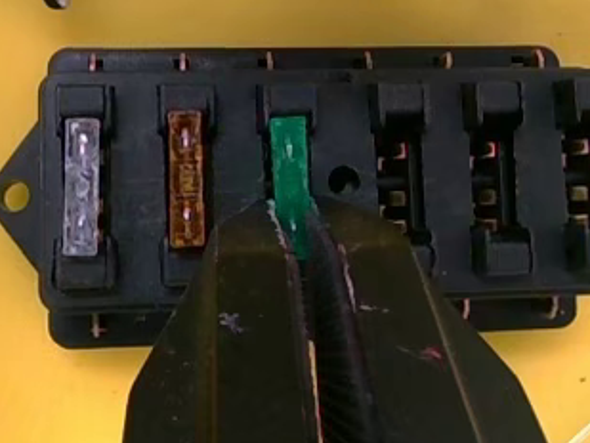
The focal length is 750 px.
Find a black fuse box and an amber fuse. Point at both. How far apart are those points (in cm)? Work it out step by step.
Black fuse box: at (512, 170), depth ≈ 11.9 cm
Amber fuse: at (188, 178), depth ≈ 11.1 cm
Gap across the image ≈ 5.1 cm
Depth gap = 11.9 - 11.1 = 0.8 cm
Straight-line distance = √(gap across the image² + depth gap²) = √(5.1² + 0.8²) = 5.2 cm
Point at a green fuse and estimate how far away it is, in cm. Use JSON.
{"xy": [287, 167], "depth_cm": 11.0}
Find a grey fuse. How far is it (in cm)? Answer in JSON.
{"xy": [83, 189], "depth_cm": 11.0}
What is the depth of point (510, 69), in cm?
12.0
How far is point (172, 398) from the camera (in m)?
0.063
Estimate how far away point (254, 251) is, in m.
0.083
